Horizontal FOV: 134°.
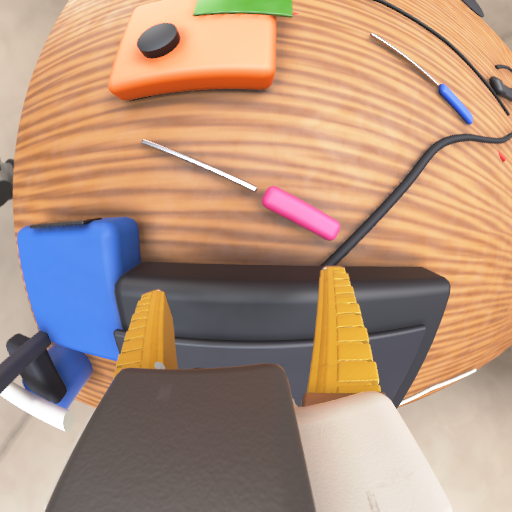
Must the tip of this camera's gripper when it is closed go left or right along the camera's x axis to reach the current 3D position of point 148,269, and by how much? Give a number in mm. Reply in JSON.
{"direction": "left", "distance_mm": 116}

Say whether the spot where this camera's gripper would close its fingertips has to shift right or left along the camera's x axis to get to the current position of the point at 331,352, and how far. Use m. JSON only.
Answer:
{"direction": "right", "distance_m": 0.038}

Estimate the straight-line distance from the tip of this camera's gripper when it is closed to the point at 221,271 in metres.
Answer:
0.081

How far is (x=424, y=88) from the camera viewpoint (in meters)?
0.227

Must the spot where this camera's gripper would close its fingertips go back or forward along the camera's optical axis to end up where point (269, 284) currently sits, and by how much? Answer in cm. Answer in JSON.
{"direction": "forward", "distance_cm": 5.0}

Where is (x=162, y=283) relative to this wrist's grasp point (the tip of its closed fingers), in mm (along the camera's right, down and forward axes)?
(-86, -2, 42)

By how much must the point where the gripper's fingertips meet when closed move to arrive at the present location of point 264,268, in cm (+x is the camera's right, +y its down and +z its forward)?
(2.0, -1.5, 9.2)

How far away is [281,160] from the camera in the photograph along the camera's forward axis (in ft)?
0.855

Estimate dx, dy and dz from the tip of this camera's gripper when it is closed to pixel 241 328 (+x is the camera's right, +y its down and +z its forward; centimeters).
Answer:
(-0.5, 4.4, 4.9)

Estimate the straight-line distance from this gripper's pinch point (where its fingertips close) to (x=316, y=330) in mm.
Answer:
85

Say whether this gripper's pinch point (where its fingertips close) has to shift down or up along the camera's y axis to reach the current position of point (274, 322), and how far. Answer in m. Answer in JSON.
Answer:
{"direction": "down", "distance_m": 0.038}

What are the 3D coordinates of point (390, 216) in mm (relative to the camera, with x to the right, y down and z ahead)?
(204, -60, 285)

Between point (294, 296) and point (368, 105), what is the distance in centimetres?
29.6

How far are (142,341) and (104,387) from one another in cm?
46.8

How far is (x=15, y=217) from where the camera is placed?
0.246 meters

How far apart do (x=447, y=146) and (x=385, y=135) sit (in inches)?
6.32

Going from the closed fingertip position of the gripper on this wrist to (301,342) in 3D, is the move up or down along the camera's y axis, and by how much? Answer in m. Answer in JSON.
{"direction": "down", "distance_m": 0.060}

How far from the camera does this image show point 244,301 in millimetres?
209

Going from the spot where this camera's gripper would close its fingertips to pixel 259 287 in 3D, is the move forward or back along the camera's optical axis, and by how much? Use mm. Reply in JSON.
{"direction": "forward", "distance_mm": 47}

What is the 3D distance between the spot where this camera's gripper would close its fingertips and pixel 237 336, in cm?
7.5
